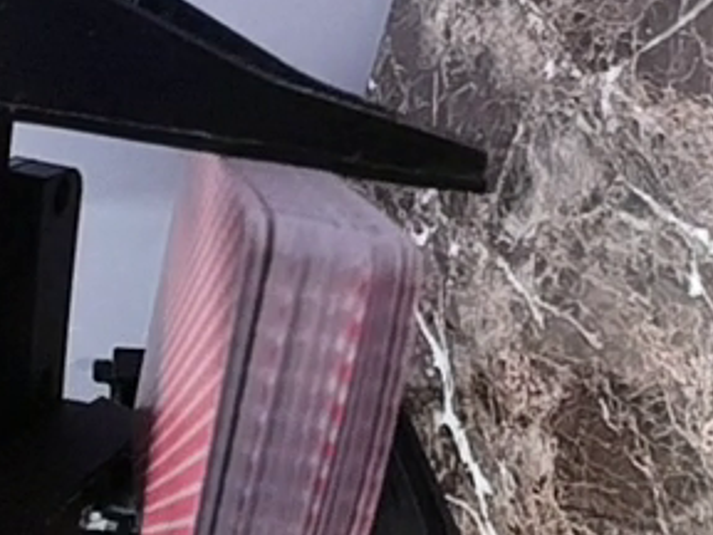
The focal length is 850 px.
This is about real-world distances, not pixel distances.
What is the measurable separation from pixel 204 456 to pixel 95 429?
0.095 metres

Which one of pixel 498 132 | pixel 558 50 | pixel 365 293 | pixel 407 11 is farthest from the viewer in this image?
pixel 407 11

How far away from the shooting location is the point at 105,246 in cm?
59.9

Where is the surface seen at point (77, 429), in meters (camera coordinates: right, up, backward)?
(-0.055, -0.033, -0.161)

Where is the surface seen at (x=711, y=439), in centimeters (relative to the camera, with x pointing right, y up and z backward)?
(10.9, -5.3, -24.2)

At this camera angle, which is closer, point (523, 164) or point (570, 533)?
point (570, 533)

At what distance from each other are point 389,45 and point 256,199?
17.15 inches

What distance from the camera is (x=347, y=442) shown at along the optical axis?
76mm

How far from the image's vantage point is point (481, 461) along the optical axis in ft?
1.203

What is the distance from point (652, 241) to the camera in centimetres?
27.5

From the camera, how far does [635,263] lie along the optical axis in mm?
283

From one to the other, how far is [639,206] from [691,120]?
37 millimetres

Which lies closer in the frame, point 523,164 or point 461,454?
point 523,164

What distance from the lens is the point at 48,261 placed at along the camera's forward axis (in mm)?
149

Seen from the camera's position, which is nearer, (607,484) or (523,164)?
(607,484)

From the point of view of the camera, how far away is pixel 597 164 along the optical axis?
0.307 m

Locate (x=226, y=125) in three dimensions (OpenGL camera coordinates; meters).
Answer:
(-0.016, 0.018, -0.103)

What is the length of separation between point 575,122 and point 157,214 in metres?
0.360

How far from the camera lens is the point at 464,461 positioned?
0.380 metres

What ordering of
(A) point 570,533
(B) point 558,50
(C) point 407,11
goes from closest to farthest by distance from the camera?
(A) point 570,533 → (B) point 558,50 → (C) point 407,11

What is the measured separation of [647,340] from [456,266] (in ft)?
0.461

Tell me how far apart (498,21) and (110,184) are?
0.316 m

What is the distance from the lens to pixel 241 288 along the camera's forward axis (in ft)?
0.240
